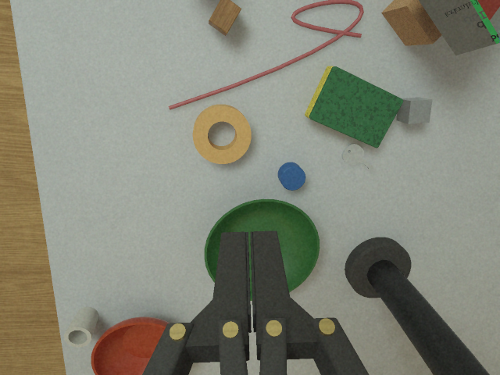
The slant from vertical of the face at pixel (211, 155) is 90 deg.
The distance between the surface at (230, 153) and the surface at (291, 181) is 7.9 cm.
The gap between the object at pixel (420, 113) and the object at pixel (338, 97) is 0.7 cm.
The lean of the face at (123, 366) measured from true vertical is 52 deg.
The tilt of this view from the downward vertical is 22 deg.
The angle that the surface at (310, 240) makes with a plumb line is 30 deg.
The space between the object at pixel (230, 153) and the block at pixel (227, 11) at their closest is 7.0 cm.
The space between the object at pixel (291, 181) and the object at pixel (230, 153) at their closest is 5.1 cm.
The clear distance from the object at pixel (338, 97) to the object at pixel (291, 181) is 5.5 cm.
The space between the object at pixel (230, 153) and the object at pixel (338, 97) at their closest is 6.7 cm.
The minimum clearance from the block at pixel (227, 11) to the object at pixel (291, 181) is 15.7 cm.
